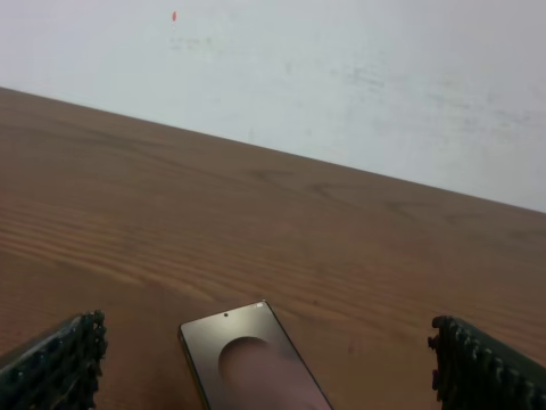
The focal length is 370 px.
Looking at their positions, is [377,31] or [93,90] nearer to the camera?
[377,31]

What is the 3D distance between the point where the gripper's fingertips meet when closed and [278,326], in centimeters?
21.0

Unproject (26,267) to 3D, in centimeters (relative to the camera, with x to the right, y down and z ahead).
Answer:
(-20.6, 5.2, 30.9)

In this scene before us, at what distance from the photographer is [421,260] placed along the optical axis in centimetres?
43.5

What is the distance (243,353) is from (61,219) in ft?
0.759

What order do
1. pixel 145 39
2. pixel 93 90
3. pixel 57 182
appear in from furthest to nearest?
pixel 93 90, pixel 145 39, pixel 57 182

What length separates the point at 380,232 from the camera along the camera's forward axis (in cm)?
46.8

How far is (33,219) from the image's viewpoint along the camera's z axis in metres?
0.359

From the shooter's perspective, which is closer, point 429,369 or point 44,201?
point 429,369

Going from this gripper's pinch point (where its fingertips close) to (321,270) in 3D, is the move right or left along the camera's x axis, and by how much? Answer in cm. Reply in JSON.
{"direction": "right", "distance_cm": 5.0}

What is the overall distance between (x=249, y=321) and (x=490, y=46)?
508mm

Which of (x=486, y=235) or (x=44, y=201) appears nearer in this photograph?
(x=44, y=201)

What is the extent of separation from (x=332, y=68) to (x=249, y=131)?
0.536 feet

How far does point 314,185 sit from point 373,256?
0.159m

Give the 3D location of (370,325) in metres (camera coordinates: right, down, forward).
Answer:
(0.088, 0.109, 0.332)

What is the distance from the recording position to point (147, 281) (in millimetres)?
323

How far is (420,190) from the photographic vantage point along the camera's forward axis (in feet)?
1.986

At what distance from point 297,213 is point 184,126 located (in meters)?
0.272

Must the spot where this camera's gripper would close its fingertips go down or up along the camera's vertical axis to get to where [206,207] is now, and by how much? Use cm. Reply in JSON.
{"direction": "up", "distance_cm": 3.1}

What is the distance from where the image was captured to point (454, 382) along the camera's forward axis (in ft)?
0.281

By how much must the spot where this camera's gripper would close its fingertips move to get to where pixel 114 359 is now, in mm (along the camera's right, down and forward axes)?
(-111, 73, 161)

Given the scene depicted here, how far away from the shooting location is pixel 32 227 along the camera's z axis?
13.76 inches

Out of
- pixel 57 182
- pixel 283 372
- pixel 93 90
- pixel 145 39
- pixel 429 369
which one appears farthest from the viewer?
pixel 93 90

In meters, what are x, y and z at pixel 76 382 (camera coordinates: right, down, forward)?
(-0.044, 0.040, 0.082)

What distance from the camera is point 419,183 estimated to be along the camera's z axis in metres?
0.628

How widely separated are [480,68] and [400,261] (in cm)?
32.5

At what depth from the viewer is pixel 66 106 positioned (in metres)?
0.597
